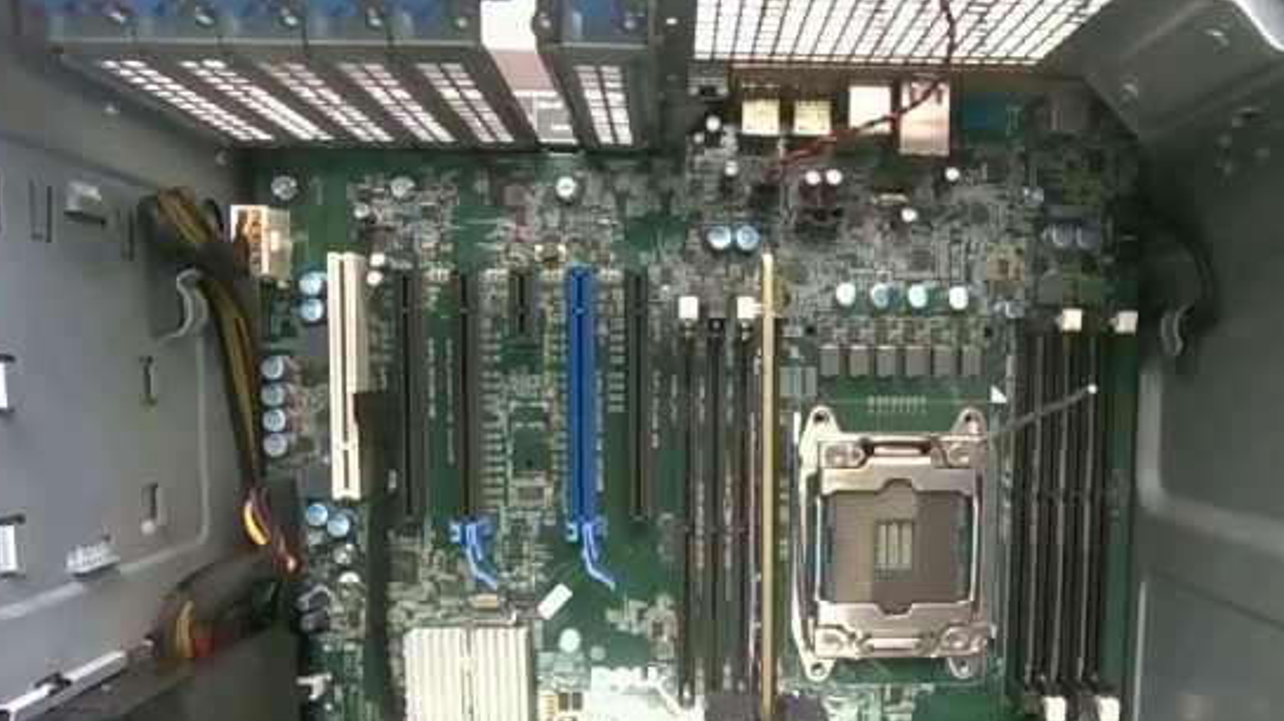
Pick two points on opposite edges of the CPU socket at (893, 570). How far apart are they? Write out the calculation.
Real span: about 8.5 cm
Edges: (891, 658), (897, 432)
Apparent span = sqrt((897 - 891)^2 + (658 - 432)^2) = 226 px
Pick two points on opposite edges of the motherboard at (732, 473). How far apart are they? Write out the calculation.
Real span: about 30.8 cm
Edges: (302, 516), (1129, 435)
Apparent span = sqrt((1129 - 302)^2 + (516 - 435)^2) = 831 px
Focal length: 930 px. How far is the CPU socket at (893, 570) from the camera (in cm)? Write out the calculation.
Distance = focal length * real span / apparent span = 930 * 8.5 / 226 = 35.0 cm
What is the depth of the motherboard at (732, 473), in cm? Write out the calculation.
Distance = focal length * real span / apparent span = 930 * 30.8 / 831 = 34.5 cm
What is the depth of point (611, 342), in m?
0.340
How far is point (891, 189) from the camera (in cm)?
34.1
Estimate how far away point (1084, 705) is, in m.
0.340
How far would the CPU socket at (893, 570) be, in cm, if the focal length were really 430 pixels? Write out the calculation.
Distance = focal length * real span / apparent span = 430 * 8.5 / 226 = 16.2 cm
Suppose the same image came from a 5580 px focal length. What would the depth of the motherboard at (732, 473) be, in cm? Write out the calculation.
Distance = focal length * real span / apparent span = 5580 * 30.8 / 831 = 206.8 cm
